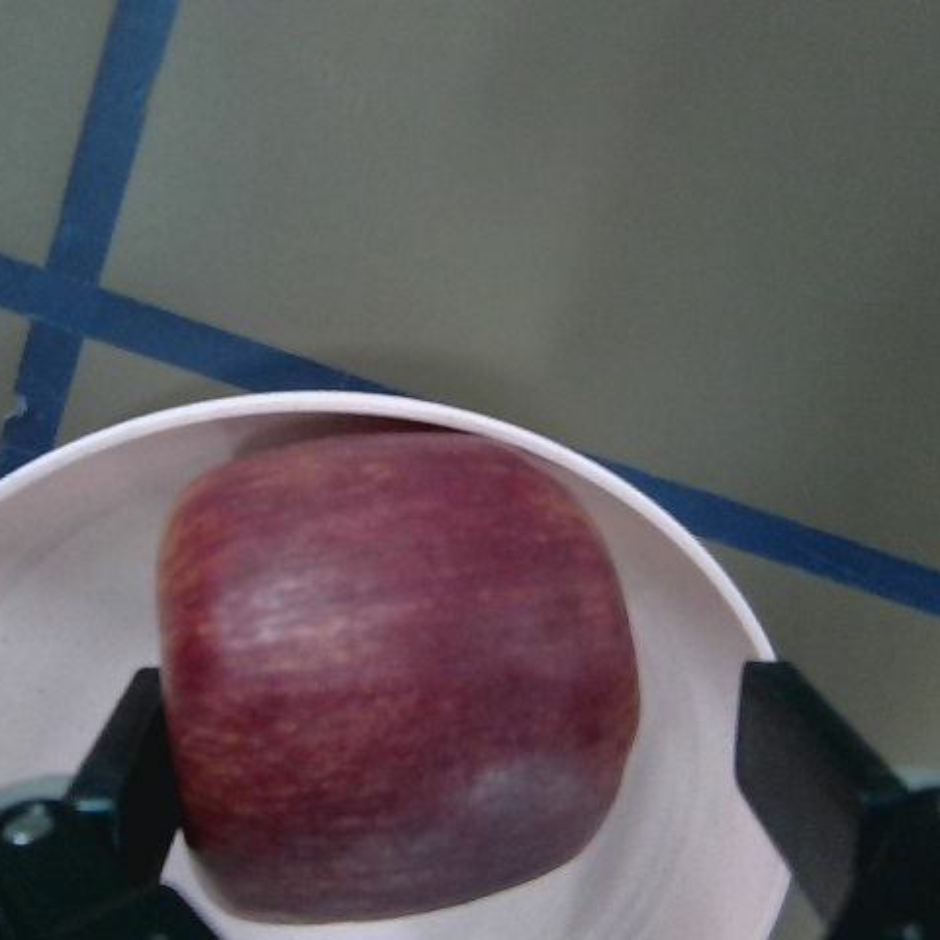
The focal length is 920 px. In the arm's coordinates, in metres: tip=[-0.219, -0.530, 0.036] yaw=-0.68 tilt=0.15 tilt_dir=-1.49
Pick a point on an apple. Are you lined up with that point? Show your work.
Apple: pixel (402, 686)
Going straight down, the gripper lands at: (460, 688)
Gap right in the picture ≈ -0.013 m
Gap up in the picture ≈ 0.022 m
Picture right, in the arm's axes = (cos(yaw), sin(yaw)) = (cos(-0.68), sin(-0.68)) = (0.778, -0.629)
Picture up, in the arm's axes = (-sin(yaw), cos(yaw)) = (0.629, 0.778)
Move = gap right × picture right + gap up × picture up = -0.013 × (0.778, -0.629) + 0.022 × (0.629, 0.778) = (0.004, 0.025) m
Goal = tip + move = (-0.219, -0.530) + (0.004, 0.025) = (-0.215, -0.505) m
Distance to move = √(0.004² + 0.025²) = 0.025 m
Lined up (within 0.02 m)? 0.025 ≥ 0.02, so no
